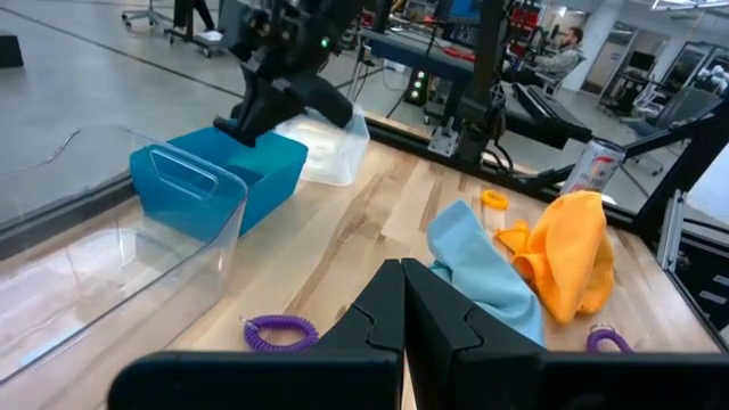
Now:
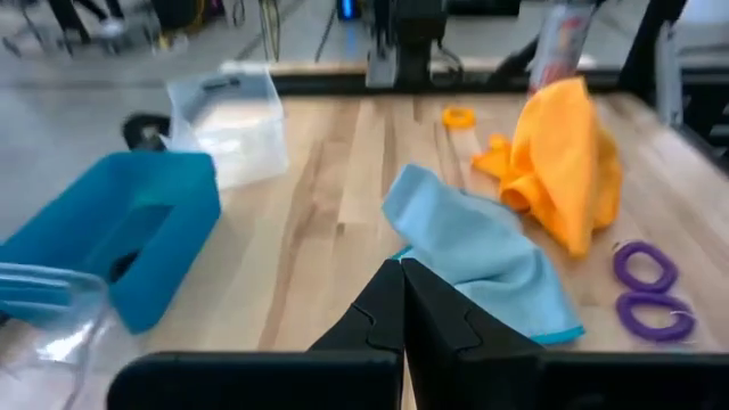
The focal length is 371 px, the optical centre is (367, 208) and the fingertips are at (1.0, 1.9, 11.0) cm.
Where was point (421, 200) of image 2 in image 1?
[459, 230]
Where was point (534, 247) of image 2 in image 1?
[532, 294]
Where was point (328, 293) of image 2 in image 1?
[361, 275]
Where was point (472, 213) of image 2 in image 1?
[493, 252]
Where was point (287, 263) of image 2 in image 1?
[335, 244]
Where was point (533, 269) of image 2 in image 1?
[526, 309]
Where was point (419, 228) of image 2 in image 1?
[451, 249]
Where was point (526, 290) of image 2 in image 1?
[516, 322]
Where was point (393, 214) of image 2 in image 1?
[434, 233]
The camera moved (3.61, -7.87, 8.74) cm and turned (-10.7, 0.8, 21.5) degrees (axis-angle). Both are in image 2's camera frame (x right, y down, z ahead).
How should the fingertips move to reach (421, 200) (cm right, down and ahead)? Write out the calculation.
Match in image 1: (459, 230)
Lens distortion: small
With the camera's turn undone = (459, 230) rotated by (10.7, -0.8, -21.5) degrees = (444, 127)
Parallax in y = 127 − 200 = -73 px
Pixels from centre = 127 − 208 = -81 px
Depth = (focal length × move down − pixels from centre × move ahead) ÷ parallax = (371 × (-7.87) − (-81) × 8.74) ÷ (-73) = (-2919.77 − (-707.94)) ÷ (-73) = -2211.83 ÷ (-73) = 30.3 cm
Right of the camera = (x − centre x) × depth ÷ focal length = (421 − 367) × 30.3 ÷ 371 = 4.4 cm
Down from the camera = (y − centre y) × depth ÷ focal length = (200 − 208) × 30.3 ÷ 371 = -0.7 cm
From the fingertips = (right, down, depth) − fingertips = (4.4, -0.7, 30.3) − (1.0, 1.9, 11.0) = (3.4, -2.6, 19.3) cm
Between the fingers? no
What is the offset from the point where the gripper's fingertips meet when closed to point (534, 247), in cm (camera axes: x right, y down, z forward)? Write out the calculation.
Match in image 1: (532, 294)
Lens distortion: small
With the camera's turn undone = (532, 294) rotated by (10.7, -0.8, -21.5) degrees = (531, 161)
Parallax in y = 161 − 247 = -86 px
Pixels from centre = 161 − 208 = -47 px
Depth = (focal length × move down − pixels from centre × move ahead) ÷ parallax = (371 × (-7.87) − (-47) × 8.74) ÷ (-86) = (-2919.77 − (-410.78)) ÷ (-86) = -2508.99 ÷ (-86) = 29.2 cm
Right of the camera ≈ 13.3 cm
Down from the camera ≈ 3.1 cm
From the fingertips = (right, down, depth) − fingertips = (13.3, 3.1, 29.2) − (1.0, 1.9, 11.0) = (12.3, 1.2, 18.2) cm
Between the fingers? no
